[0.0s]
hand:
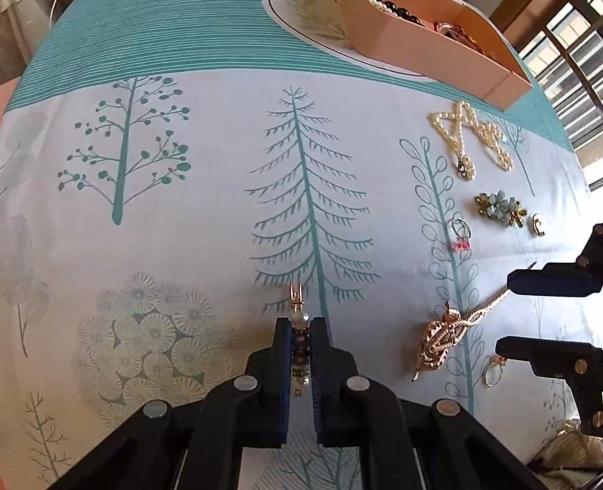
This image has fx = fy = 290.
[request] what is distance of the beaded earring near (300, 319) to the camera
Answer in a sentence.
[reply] The beaded earring near (300, 319) lies at roughly 0.122 meters from the camera.
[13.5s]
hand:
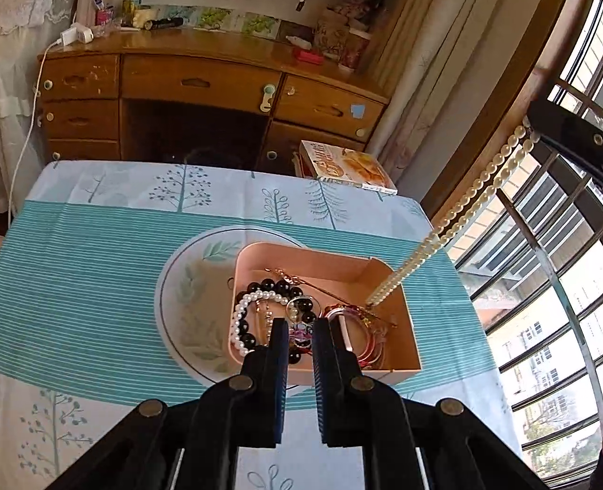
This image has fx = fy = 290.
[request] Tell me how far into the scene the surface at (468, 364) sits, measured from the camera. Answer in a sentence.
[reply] Looking through the camera, the surface at (468, 364) is about 0.315 meters away.
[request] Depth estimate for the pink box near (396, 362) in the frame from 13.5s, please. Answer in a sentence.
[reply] Relative to the camera, the pink box near (396, 362) in the frame from 13.5s sits at a depth of 0.267 meters.
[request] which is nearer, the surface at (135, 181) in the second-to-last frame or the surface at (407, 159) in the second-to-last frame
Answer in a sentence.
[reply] Of the surface at (407, 159) in the second-to-last frame and the surface at (135, 181) in the second-to-last frame, the one nearer the lens is the surface at (135, 181) in the second-to-last frame.
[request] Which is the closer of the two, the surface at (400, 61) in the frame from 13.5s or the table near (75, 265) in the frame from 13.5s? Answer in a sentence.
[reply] Between the surface at (400, 61) in the frame from 13.5s and the table near (75, 265) in the frame from 13.5s, the one closer to the camera is the table near (75, 265) in the frame from 13.5s.
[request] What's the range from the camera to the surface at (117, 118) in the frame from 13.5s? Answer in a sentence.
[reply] The distance between the camera and the surface at (117, 118) in the frame from 13.5s comes out to 0.736 meters.
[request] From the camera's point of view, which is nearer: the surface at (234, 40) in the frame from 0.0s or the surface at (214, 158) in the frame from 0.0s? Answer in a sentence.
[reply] In the depth comparison of the surface at (234, 40) in the frame from 0.0s and the surface at (214, 158) in the frame from 0.0s, the closer one is the surface at (214, 158) in the frame from 0.0s.
